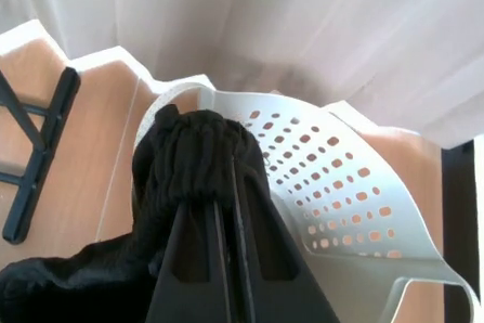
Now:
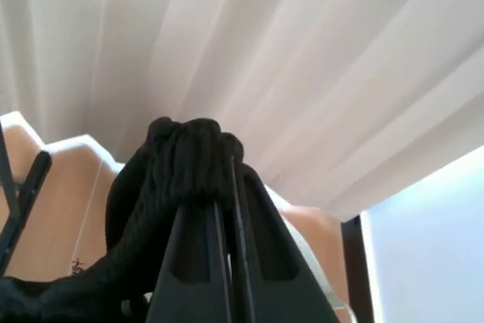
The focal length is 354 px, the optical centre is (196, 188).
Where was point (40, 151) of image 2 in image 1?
[65, 67]
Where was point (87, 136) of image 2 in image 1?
[120, 48]
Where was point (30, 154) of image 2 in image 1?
[55, 72]
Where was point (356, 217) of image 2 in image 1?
[468, 142]
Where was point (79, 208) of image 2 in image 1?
[114, 135]
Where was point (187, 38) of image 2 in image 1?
out of view
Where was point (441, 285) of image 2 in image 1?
out of view
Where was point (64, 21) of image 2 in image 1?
out of view
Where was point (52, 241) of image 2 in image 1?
[85, 173]
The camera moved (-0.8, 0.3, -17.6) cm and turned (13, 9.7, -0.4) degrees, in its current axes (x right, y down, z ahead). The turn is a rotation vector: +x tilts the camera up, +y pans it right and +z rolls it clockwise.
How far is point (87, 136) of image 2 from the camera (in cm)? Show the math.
In image 1: (120, 48)
Lens distortion: small
Without the rotation = (120, 48) rotated by (-13, -9.7, 0.4) degrees = (62, 129)
Disparity in x = 62 - 87 = -25 px
Pixels from centre = 62 - 196 = -134 px
Depth = (focal length * move right - pixels from centre * move ahead) / disparity = (354 * (-0.8) - (-134) * (-17.6)) / (-25) = (-283.2 - 2358.4) / (-25) = -2641.6 / (-25) = 105.7 cm
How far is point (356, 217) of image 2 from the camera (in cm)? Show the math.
In image 1: (468, 142)
Lens distortion: small
Without the rotation = (468, 142) rotated by (-13, -9.7, 0.4) degrees = (382, 225)
Disparity in x = 382 - 356 = 26 px
Pixels from centre = 382 - 196 = 186 px
Depth = (focal length * move right - pixels from centre * move ahead) / disparity = (354 * (-0.8) - 186 * (-17.6)) / 26 = (-283.2 - (-3273.6)) / 26 = 2990.4 / 26 = 115.0 cm
